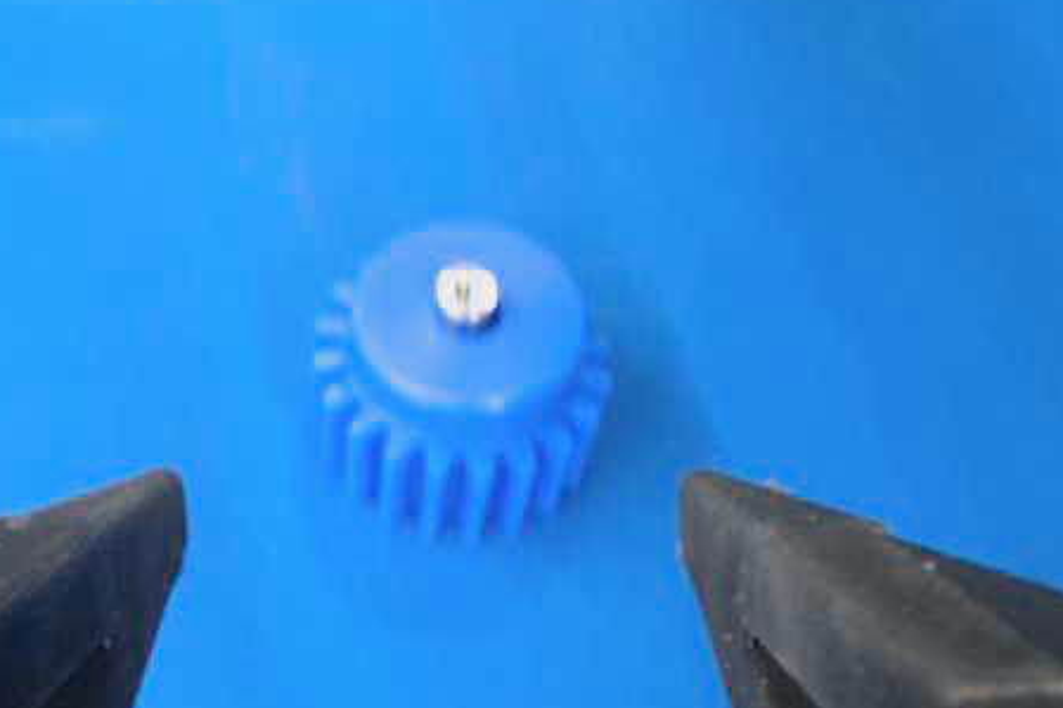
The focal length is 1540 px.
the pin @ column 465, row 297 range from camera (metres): 0.313
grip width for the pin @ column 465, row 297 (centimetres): 1.4
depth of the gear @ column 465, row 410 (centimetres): 30.5
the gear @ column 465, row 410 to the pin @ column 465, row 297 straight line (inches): 1.0
